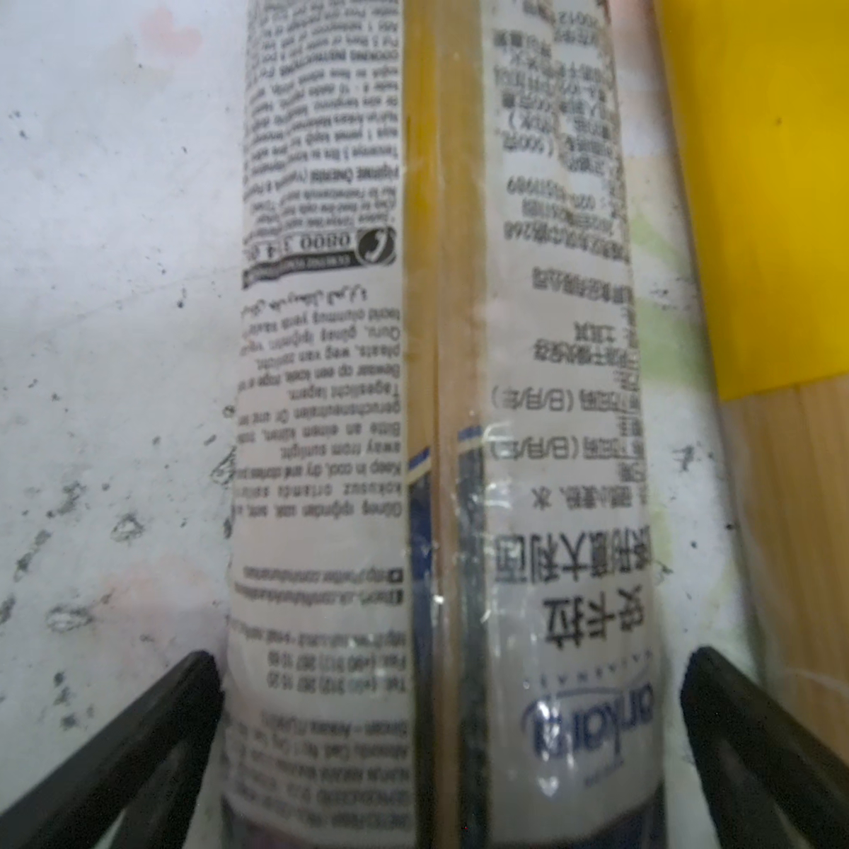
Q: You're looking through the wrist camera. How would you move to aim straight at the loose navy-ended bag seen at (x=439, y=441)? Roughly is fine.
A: That's 0 inches to the left and 2 inches up.
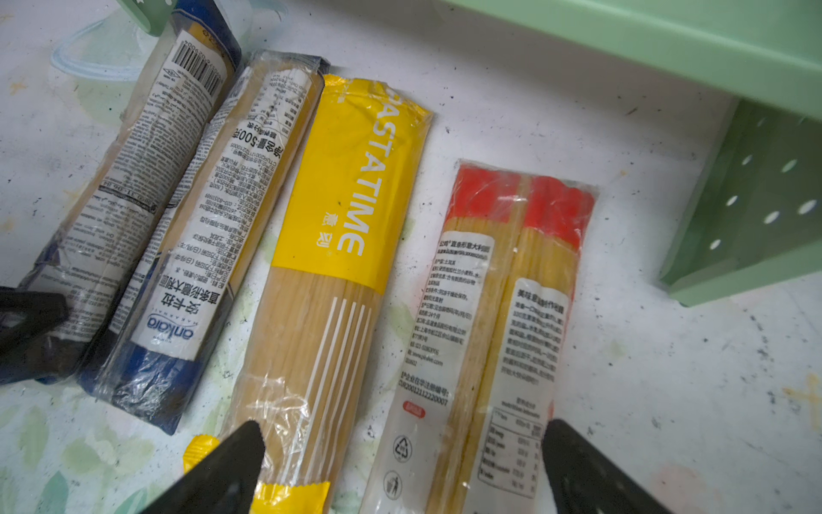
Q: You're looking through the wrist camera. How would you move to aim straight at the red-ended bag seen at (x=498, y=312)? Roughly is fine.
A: That's 2 inches to the right and 0 inches up.
